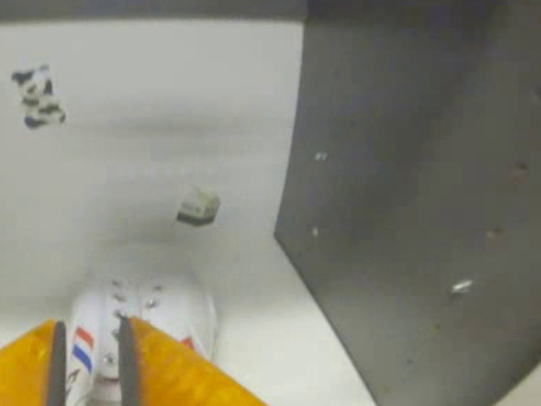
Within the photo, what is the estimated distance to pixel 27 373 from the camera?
0.10 meters

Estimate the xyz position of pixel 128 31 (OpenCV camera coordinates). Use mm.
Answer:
(-91, -133, 272)

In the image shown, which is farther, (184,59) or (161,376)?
(184,59)

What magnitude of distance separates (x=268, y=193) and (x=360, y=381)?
7.67 inches

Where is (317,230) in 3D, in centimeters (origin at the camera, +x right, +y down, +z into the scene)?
(3.7, 2.4, 34.2)

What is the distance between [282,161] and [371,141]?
0.12m

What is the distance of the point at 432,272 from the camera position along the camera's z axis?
220 mm

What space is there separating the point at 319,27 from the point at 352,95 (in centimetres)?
6.7

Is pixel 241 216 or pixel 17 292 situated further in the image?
pixel 241 216

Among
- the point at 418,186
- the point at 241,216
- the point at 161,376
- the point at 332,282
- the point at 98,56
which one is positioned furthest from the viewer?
the point at 241,216

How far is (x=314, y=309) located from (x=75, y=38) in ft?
0.93

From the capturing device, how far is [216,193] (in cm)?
36.9

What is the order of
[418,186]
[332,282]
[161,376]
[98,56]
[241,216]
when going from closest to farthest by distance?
[161,376]
[418,186]
[98,56]
[332,282]
[241,216]

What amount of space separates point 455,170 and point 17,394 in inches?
7.76

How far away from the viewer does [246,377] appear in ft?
0.88

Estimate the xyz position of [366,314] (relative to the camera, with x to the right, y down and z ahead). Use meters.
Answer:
(0.066, 0.080, 0.279)

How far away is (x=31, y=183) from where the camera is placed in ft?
1.00

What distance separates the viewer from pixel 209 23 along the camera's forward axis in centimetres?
29.0

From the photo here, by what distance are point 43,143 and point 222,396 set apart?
265mm

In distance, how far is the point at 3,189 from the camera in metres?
0.30

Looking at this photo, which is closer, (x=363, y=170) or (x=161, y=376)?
(x=161, y=376)

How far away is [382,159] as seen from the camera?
25.8 cm

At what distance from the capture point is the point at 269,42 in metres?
0.32
